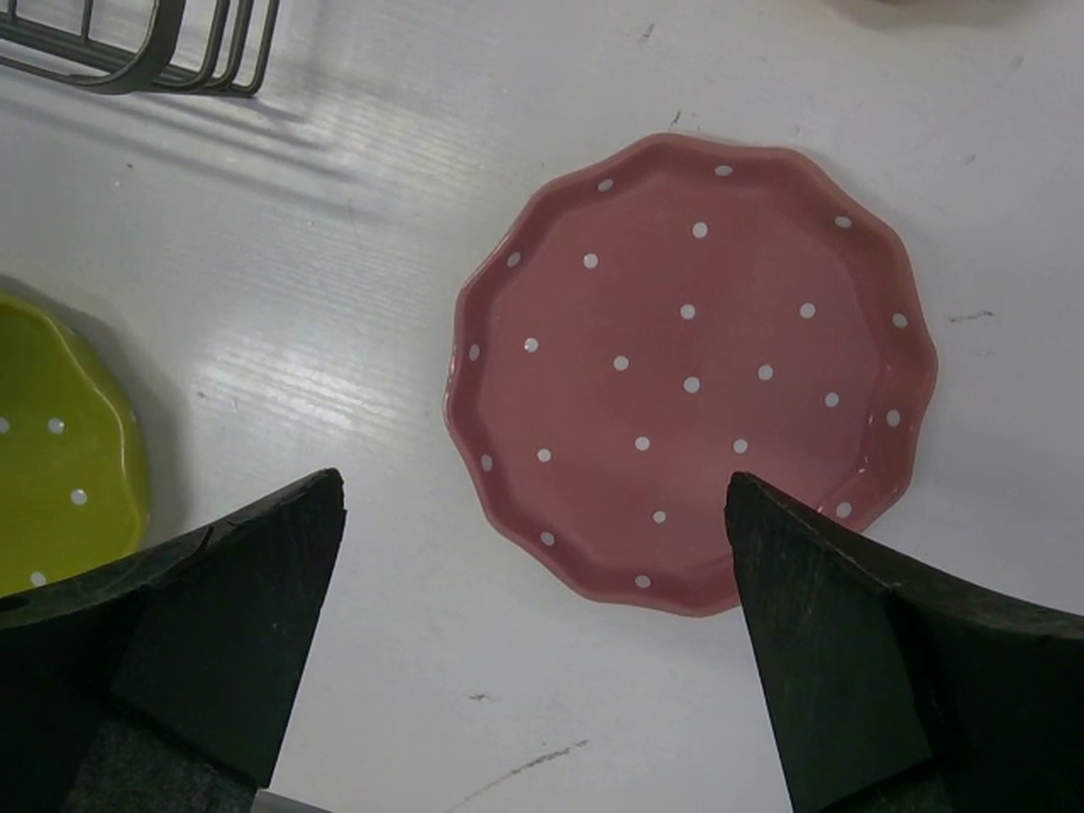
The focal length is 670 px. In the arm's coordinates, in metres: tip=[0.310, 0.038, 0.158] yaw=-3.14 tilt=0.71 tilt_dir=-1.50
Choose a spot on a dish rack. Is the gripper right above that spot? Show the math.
Dish rack: at (65, 43)
Where the gripper would land: (565, 392)
Gap right in the picture: about -0.207 m
Gap up in the picture: about 0.142 m
Picture right, in the arm's axes = (cos(yaw), sin(yaw)) = (cos(-3.14), sin(-3.14)) = (-1.000, -0.002)
Picture up, in the arm's axes = (-sin(yaw), cos(yaw)) = (0.002, -1.000)
Move = gap right * picture right + gap up * picture up = -0.207 * (-1.000, -0.002) + 0.142 * (0.002, -1.000) = (0.207, -0.142) m
New position = tip + move = (0.310, 0.038) + (0.207, -0.142) = (0.517, -0.104) m
Length of the move = sqrt(0.207^2 + (-0.142)^2) = 0.251 m
Lined up (within 0.02 m)? 0.251 >= 0.02, so no
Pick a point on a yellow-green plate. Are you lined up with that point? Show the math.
Yellow-green plate: at (73, 464)
Where the gripper would land: (565, 392)
Gap right in the picture: about -0.227 m
Gap up in the picture: about -0.037 m
Picture right, in the arm's axes = (cos(yaw), sin(yaw)) = (cos(-3.14), sin(-3.14)) = (-1.000, -0.002)
Picture up, in the arm's axes = (-sin(yaw), cos(yaw)) = (0.002, -1.000)
Move = gap right * picture right + gap up * picture up = -0.227 * (-1.000, -0.002) + (-0.037) * (0.002, -1.000) = (0.227, 0.037) m
New position = tip + move = (0.310, 0.038) + (0.227, 0.037) = (0.537, 0.075) m
Length of the move = sqrt(0.227^2 + 0.037^2) = 0.230 m
Lined up (within 0.02 m)? 0.230 >= 0.02, so no
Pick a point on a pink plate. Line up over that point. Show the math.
Pink plate: at (690, 314)
Where the gripper would land: (565, 392)
Gap right in the picture: about 0.051 m
Gap up in the picture: about 0.033 m
Picture right, in the arm's axes = (cos(yaw), sin(yaw)) = (cos(-3.14), sin(-3.14)) = (-1.000, -0.002)
Picture up, in the arm's axes = (-sin(yaw), cos(yaw)) = (0.002, -1.000)
Move = gap right * picture right + gap up * picture up = 0.051 * (-1.000, -0.002) + 0.033 * (0.002, -1.000) = (-0.051, -0.033) m
New position = tip + move = (0.310, 0.038) + (-0.051, -0.033) = (0.259, 0.005) m
Length of the move = sqrt((-0.051)^2 + (-0.033)^2) = 0.061 m
Lined up to begin with (within 0.02 m)? 0.061 >= 0.02, so no
